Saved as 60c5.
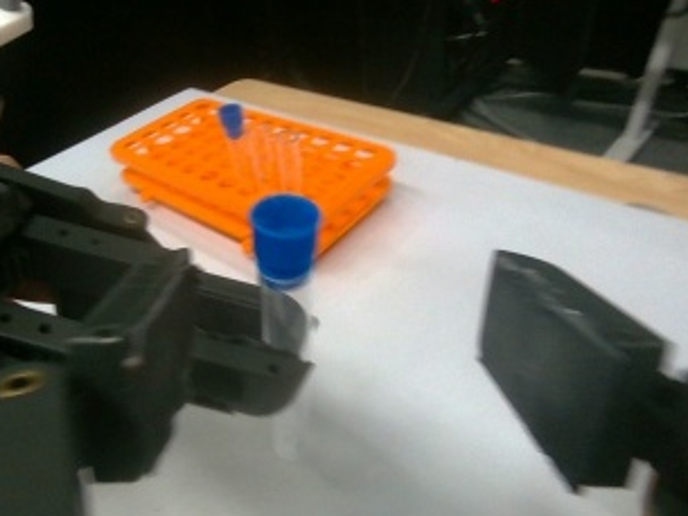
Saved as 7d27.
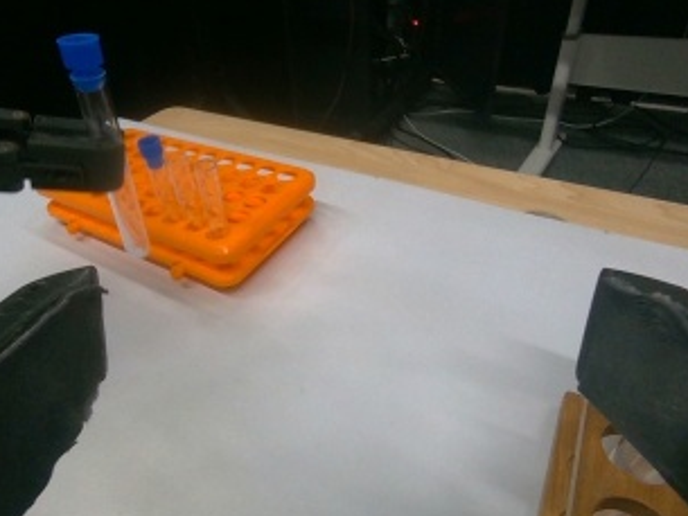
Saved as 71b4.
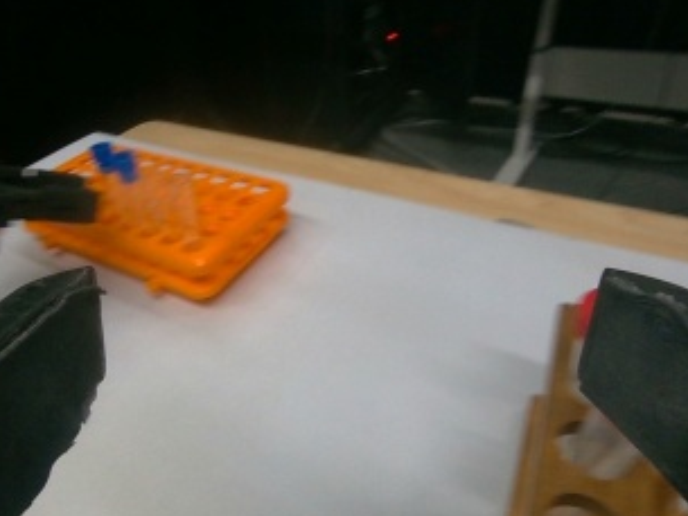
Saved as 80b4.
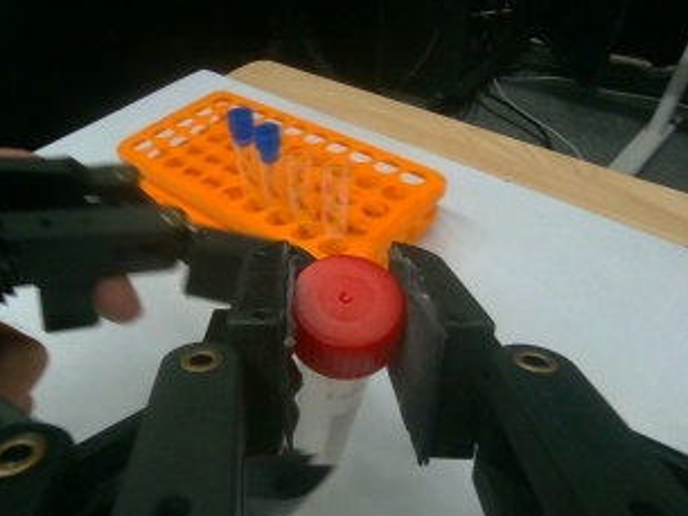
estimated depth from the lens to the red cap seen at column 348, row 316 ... 9 cm
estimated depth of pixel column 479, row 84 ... 178 cm
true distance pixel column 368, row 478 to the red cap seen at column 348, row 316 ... 19 cm
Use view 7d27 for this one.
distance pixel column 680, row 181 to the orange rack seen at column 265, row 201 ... 162 cm
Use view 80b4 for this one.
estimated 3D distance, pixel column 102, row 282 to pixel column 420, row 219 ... 24 cm
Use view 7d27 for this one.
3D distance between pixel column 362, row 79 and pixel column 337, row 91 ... 9 cm
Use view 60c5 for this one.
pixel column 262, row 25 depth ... 163 cm
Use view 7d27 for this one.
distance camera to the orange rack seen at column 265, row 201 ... 38 cm
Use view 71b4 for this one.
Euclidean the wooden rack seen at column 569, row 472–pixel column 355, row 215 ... 31 cm
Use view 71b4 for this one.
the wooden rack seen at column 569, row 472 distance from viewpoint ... 17 cm
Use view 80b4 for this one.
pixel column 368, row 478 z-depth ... 25 cm
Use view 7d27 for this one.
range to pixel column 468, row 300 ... 35 cm
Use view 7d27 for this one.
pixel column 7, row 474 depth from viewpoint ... 6 cm
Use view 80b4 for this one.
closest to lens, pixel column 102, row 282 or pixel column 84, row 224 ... Pixel column 84, row 224
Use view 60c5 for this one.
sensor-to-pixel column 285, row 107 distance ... 63 cm
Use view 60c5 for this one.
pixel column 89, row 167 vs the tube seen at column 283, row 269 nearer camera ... The tube seen at column 283, row 269
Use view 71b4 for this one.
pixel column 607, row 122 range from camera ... 199 cm
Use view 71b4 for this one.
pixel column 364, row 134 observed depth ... 193 cm
